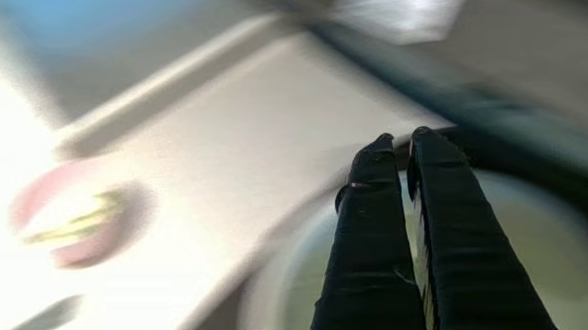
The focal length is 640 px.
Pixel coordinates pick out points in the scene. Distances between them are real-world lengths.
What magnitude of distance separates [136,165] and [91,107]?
0.084m

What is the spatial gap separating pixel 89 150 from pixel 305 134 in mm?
256

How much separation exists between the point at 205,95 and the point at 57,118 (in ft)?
0.598

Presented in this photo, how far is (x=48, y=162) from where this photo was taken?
2.478 feet

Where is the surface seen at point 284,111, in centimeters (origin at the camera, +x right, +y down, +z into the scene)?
(-1.2, -6.5, 79.5)

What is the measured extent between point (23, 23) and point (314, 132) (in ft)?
1.065

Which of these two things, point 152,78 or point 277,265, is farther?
point 152,78

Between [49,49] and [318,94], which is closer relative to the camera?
[49,49]

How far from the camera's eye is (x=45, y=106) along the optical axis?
73.5 cm

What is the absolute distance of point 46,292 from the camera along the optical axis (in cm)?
67.1

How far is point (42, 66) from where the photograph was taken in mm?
708

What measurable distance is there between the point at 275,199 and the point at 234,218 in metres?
0.048

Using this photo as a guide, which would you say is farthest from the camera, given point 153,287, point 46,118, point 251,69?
point 251,69

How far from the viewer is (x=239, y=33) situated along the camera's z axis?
0.848 m

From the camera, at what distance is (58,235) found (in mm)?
718

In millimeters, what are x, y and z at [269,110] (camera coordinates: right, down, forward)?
(-31, -67, 800)

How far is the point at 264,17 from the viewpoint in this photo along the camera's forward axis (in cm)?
86.4

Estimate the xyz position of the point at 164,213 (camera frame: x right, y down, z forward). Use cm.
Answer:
(-14.3, 5.5, 71.7)

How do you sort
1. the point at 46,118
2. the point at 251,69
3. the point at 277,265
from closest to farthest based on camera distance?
the point at 277,265 < the point at 46,118 < the point at 251,69

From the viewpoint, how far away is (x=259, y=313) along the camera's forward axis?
1.380 feet

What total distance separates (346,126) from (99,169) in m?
0.297

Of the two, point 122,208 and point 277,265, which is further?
point 122,208

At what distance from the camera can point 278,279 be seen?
17.18 inches
